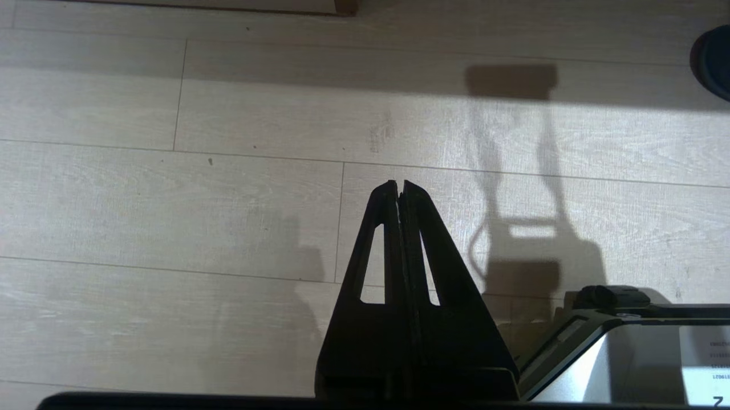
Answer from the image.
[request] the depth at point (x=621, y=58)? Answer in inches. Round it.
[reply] 24
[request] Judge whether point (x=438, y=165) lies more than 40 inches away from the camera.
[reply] no
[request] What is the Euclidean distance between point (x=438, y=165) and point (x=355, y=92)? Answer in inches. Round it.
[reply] 7
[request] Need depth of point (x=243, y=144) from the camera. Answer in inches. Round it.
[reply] 24
